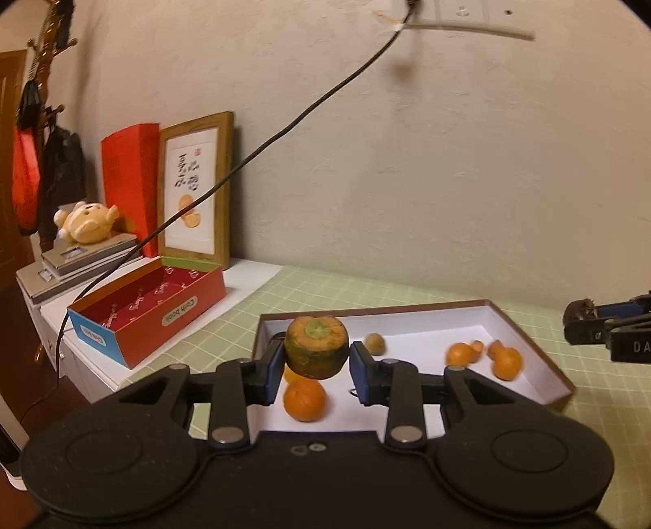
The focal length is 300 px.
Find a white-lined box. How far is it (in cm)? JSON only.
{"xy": [529, 342], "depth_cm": 30.0}
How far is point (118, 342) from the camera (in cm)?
30.8
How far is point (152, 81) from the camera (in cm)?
65.5
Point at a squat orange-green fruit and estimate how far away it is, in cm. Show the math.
Position in the image: (316, 346)
Edges: (316, 317), (316, 380)
Span in the image = 380 − 317 = 63 px
True span ≈ 3.2 cm
Distance = focal length × true span / span in the image = 300 × 3.2 / 63 = 15.2 cm
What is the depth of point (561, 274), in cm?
42.5
